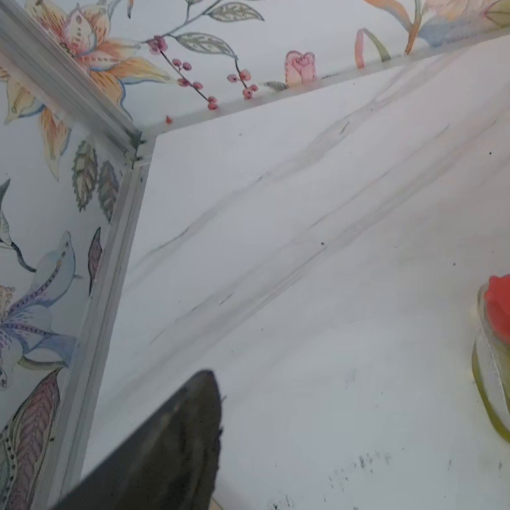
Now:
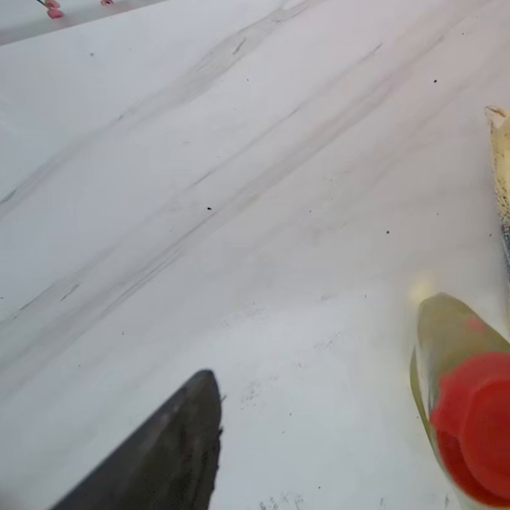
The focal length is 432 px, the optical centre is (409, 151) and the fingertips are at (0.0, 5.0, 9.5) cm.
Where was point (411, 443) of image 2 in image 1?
[472, 419]
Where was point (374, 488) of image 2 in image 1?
[442, 449]
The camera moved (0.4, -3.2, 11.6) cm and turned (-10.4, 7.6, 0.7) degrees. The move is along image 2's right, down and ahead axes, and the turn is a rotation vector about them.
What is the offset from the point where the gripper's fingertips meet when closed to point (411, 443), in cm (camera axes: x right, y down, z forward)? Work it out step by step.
In image 1: (472, 419)
Lens distortion: small
Corrected for the turn = (472, 419) rotated by (10.4, -7.6, -0.7) degrees = (414, 318)
Parallax in y = 318 - 443 = -125 px
Pixels from centre = 318 - 151 = 167 px
Depth = (focal length * move down - pixels from centre * move ahead) / parallax = (432 * (-3.2) - 167 * 11.6) / (-125) = (-1382.4 - 1937.2) / (-125) = -3319.6 / (-125) = 26.6 cm
Right of the camera ≈ 0.1 cm
Down from the camera ≈ 16.9 cm
From the fingertips = (right, down, depth) - fingertips = (0.1, 16.9, 26.6) - (0.0, 5.0, 9.5) = (0.1, 11.9, 17.1) cm
If I closed now, would that point be between the fingertips? no
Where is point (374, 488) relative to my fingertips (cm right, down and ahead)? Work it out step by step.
In image 1: (442, 449)
Lens distortion: small
Corrected for the turn = (442, 449) rotated by (10.4, -7.6, -0.7) degrees = (387, 345)
Parallax in y = 345 - 488 = -143 px
Pixels from centre = 345 - 151 = 194 px
Depth = (focal length * move down - pixels from centre * move ahead) / parallax = (432 * (-3.2) - 194 * 11.6) / (-143) = (-1382.4 - 2250.4) / (-143) = -3632.8 / (-143) = 25.4 cm
Right of the camera ≈ -2.0 cm
Down from the camera ≈ 18.6 cm
From the fingertips = (right, down, depth) - fingertips = (-2.0, 18.6, 25.4) - (0.0, 5.0, 9.5) = (-2.0, 13.6, 15.9) cm
If I closed now, would that point be between the fingertips? no
